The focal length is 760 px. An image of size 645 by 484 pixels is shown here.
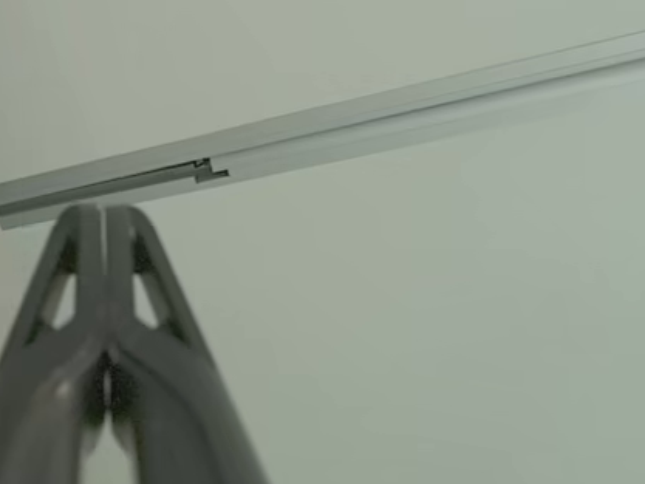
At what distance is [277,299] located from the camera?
2.882ft

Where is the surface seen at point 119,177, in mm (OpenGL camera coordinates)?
(-203, 64, -752)

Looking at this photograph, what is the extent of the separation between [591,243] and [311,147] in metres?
0.327

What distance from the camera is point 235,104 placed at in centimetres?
73.1

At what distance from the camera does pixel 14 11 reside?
0.630 meters

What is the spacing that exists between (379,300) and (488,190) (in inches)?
6.60

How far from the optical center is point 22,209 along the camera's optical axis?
755mm

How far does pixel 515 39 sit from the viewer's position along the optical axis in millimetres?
751

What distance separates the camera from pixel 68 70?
674 mm

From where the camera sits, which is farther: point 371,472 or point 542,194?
point 371,472

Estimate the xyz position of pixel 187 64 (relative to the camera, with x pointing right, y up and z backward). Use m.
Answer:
(-0.123, 0.166, -0.697)

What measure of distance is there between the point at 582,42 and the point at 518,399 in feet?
1.457

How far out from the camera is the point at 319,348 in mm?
926

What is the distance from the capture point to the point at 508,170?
83.6 centimetres

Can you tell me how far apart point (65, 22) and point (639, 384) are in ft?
2.494

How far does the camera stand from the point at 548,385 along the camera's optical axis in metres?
0.996

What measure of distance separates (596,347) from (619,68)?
0.331 m

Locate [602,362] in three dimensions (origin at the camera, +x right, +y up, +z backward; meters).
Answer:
(0.304, -0.133, -0.969)

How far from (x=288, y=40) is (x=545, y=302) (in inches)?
17.08
